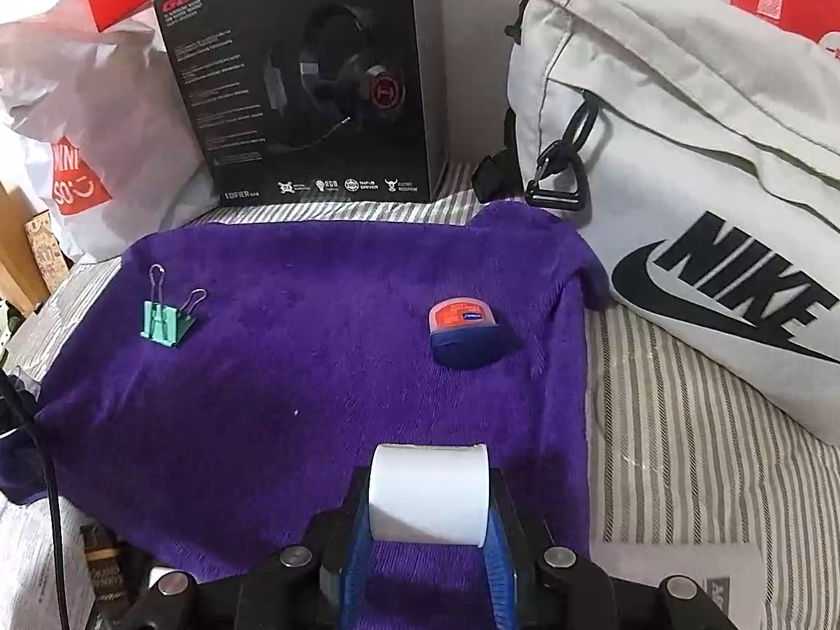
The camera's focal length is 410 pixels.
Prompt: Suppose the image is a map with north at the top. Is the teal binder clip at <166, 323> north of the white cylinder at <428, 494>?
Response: Yes.

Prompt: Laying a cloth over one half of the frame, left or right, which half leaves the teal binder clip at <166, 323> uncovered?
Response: Right.

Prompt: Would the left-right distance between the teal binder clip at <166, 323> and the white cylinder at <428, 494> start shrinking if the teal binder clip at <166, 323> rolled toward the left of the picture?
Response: No.

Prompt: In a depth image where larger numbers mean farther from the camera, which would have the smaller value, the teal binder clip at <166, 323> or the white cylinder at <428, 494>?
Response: The white cylinder.

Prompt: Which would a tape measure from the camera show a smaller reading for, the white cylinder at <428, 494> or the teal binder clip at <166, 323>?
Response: The white cylinder.

